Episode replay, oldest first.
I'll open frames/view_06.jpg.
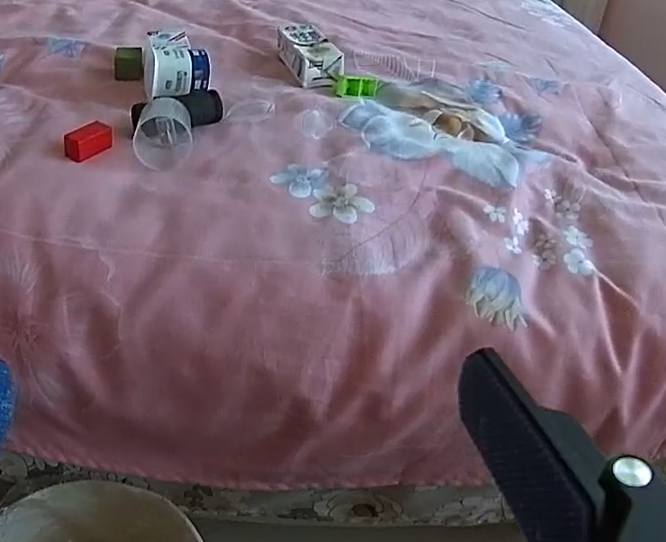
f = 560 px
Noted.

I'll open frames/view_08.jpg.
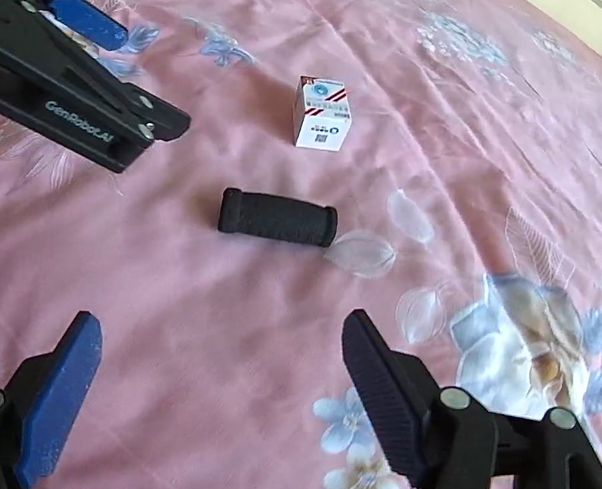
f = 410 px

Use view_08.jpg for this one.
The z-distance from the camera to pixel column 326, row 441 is 222 mm.
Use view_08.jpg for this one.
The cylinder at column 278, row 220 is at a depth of 287 mm.
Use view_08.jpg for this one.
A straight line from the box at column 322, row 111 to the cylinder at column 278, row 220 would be 125 mm long.
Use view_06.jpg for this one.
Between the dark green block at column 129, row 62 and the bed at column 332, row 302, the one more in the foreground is the bed.
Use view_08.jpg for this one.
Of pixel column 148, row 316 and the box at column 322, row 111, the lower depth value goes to pixel column 148, row 316.
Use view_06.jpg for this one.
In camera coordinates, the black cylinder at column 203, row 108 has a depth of 490 mm.
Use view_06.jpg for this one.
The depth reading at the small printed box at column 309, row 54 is 576 mm.
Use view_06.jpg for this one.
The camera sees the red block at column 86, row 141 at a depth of 420 mm.
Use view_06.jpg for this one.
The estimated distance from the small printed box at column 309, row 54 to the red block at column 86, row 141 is 273 mm.
